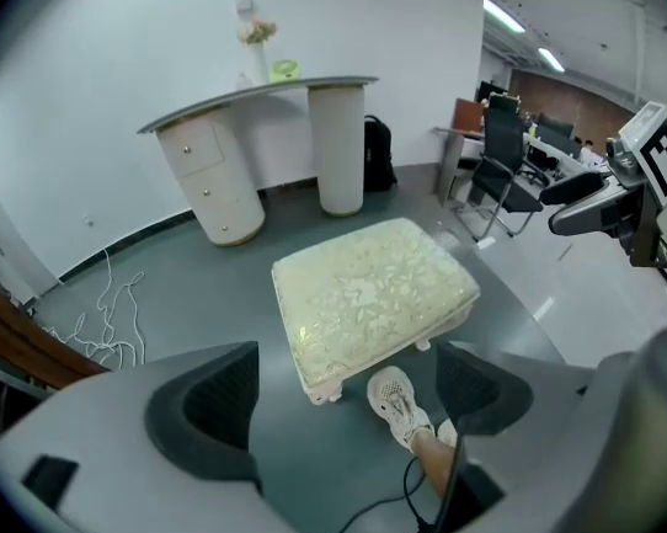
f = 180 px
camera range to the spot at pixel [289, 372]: 615 millimeters
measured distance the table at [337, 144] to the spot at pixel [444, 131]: 1341 millimeters
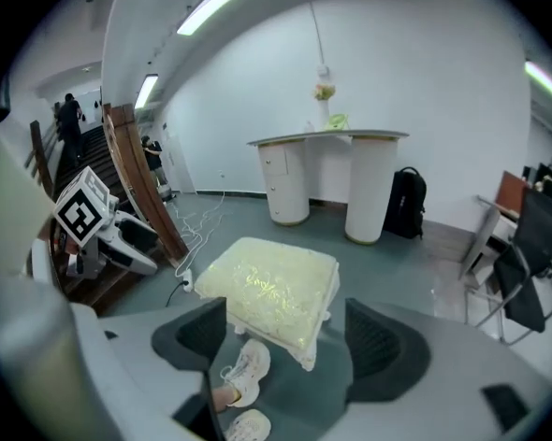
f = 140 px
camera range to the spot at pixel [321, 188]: 1394 millimeters
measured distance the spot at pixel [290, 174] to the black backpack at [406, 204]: 926 millimeters
